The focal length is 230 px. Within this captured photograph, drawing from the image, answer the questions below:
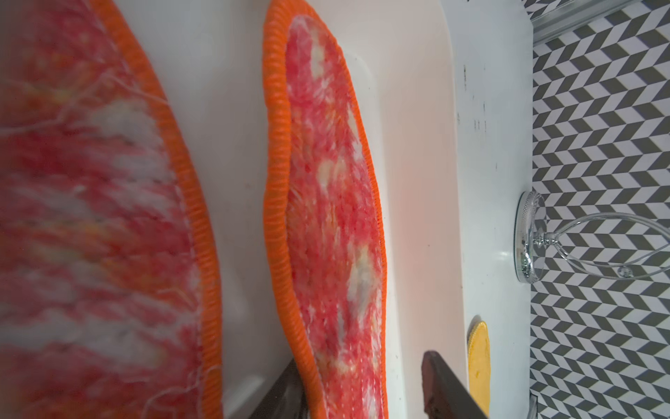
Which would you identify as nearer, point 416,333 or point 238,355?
point 238,355

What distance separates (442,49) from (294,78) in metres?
0.080

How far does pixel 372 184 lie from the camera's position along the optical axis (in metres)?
0.119

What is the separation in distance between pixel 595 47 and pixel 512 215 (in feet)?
1.144

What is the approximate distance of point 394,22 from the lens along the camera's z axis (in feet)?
0.348

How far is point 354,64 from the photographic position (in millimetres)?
120

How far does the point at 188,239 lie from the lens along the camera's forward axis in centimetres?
6.6

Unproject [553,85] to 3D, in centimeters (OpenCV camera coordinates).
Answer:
(40.1, -25.8, 46.8)

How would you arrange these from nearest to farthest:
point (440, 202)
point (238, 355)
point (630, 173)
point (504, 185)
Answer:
point (238, 355), point (440, 202), point (504, 185), point (630, 173)

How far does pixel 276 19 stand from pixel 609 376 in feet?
2.553

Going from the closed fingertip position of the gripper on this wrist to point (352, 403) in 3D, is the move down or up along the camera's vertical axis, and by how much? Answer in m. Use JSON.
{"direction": "down", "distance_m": 0.019}

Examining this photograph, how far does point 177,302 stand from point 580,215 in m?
0.655

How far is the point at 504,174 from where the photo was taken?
335 millimetres

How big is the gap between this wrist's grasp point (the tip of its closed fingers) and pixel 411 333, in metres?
0.072

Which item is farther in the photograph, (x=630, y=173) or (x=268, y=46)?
(x=630, y=173)

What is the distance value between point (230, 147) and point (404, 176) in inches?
3.66

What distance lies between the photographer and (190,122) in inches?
2.73

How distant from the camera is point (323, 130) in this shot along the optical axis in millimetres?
89

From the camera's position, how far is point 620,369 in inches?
18.48

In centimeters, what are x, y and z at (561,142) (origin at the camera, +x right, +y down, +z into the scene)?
(42.3, -15.2, 47.4)

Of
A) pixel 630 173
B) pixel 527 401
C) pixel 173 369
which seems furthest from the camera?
pixel 527 401

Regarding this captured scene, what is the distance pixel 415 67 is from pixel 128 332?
0.147 metres

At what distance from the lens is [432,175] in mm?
130

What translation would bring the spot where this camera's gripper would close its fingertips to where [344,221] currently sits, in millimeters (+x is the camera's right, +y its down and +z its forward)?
(-3, -50, 2)

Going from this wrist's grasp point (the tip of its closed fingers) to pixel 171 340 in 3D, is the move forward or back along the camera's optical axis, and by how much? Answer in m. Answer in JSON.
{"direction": "back", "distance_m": 0.032}

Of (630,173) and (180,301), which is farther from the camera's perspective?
(630,173)

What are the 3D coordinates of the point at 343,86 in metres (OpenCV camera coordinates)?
(-0.003, -0.054, 0.099)
